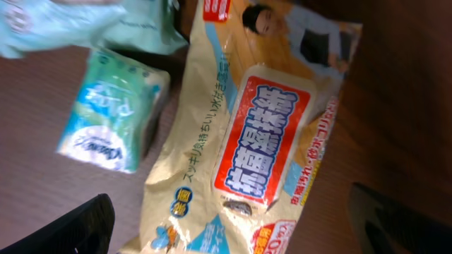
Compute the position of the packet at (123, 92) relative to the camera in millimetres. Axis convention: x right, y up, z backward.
(-61, 21, -139)

